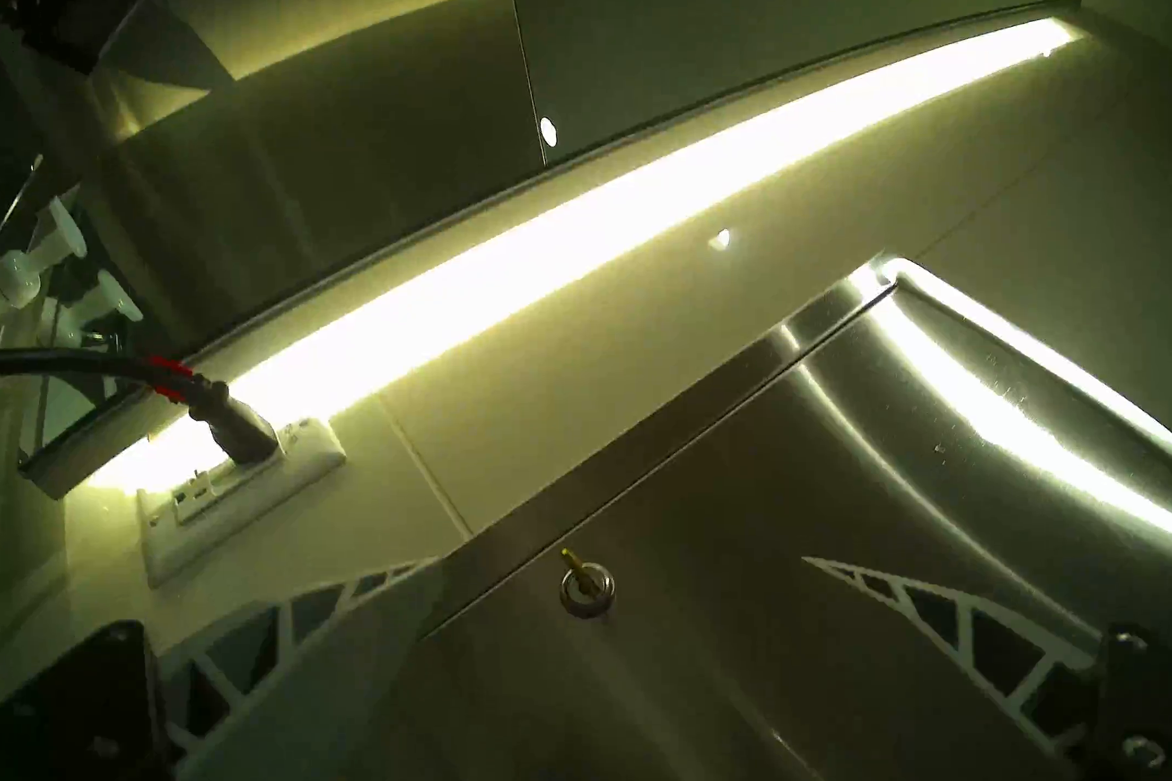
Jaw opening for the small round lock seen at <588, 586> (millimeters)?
The real width of the small round lock seen at <588, 586> is roughly 22 millimeters.

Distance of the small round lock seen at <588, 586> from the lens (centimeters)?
Along the camera's viewing axis, the small round lock seen at <588, 586> is 21.3 centimeters out.

